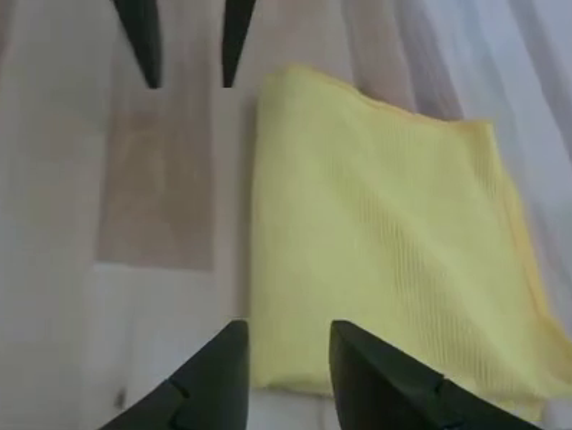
(1) how much do we shift the wrist sideways to center the fingers on the soft yellow microfiber towel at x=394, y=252
Report lengths in centimetres. Roughly is fine.
Solution: 6cm right
(2) How far must the end effector move forward until its tips are level with the soft yellow microfiber towel in centimetres? Roughly is fine.
Solution: 11cm
